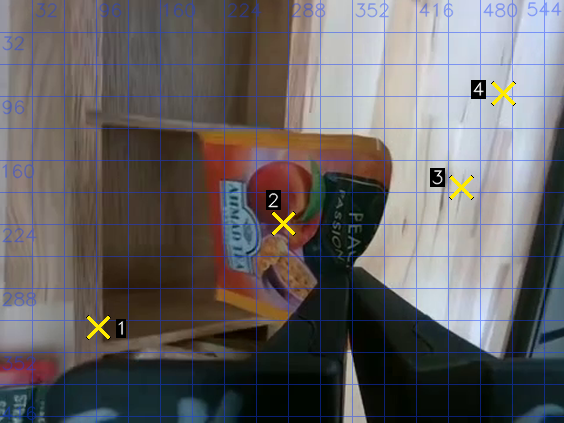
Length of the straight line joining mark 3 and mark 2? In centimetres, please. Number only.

21.8

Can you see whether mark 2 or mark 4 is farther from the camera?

mark 4

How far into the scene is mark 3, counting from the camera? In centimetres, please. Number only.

28.4

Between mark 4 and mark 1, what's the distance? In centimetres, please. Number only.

31.0

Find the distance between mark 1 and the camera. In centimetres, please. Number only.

13.2

